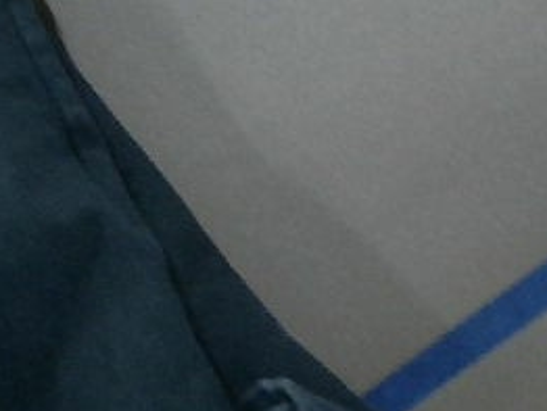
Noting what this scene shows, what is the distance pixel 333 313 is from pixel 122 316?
2.08 inches

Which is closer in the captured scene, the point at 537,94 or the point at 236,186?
the point at 537,94

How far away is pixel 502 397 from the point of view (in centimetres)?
23.4

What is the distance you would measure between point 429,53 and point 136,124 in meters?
0.08

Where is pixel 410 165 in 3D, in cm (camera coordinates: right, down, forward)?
(3.5, -1.0, 24.3)

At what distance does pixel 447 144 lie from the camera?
0.24 metres

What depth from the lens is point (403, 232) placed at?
0.24 meters

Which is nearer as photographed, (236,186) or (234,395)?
(234,395)

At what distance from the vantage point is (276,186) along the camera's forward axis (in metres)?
0.25

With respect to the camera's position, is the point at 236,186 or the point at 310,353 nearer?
the point at 310,353

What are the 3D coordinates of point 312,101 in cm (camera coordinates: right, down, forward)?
(1.0, -2.7, 25.1)

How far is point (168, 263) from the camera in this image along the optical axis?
0.24 meters

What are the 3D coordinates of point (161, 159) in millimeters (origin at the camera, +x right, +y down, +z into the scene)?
(-30, -12, 262)

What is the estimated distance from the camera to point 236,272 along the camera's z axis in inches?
9.99

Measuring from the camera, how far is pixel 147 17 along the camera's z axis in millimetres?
266

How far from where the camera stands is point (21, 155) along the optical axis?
255 millimetres

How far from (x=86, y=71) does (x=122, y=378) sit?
8.6cm

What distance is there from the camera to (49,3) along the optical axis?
0.27m

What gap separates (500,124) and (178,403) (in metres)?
0.10

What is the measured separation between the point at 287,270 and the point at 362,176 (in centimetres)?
3.1
